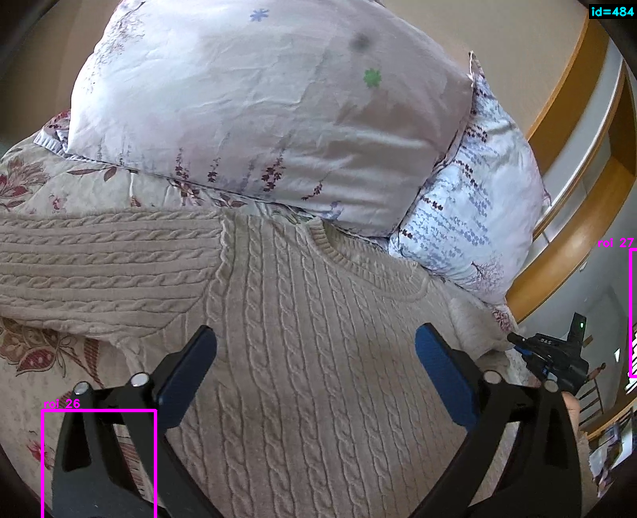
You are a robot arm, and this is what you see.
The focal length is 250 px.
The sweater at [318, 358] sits 0.18 m from the camera.
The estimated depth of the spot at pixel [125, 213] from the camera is 0.17 m.
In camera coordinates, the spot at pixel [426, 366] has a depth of 0.09 m.
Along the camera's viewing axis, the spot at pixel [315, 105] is 0.20 m out.
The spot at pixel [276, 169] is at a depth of 0.24 m.
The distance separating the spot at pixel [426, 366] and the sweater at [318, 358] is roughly 0.10 m.
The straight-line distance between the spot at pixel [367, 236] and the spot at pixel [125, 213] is 0.32 m.
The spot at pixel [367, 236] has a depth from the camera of 0.37 m.
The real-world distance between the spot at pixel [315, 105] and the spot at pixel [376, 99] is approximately 0.07 m.
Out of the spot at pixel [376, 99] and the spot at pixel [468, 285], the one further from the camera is the spot at pixel [468, 285].
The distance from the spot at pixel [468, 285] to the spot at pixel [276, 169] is 0.41 m.
